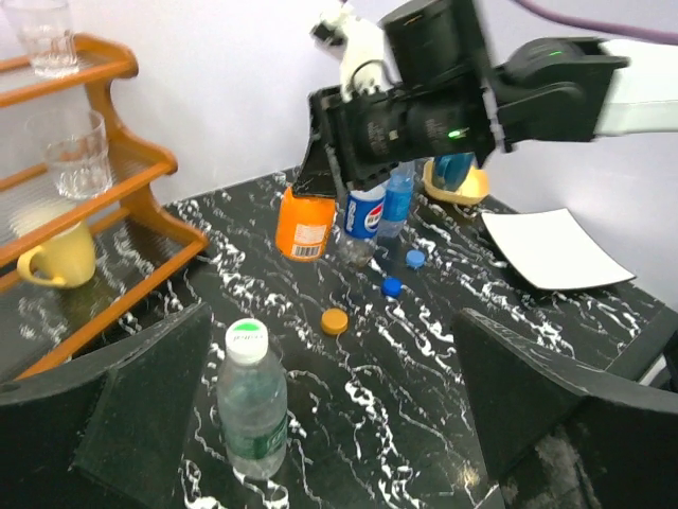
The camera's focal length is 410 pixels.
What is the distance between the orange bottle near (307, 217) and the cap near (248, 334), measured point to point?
18.5 cm
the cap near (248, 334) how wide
3.1 cm
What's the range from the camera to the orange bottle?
46.5 cm
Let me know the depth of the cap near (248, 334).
31.5 cm
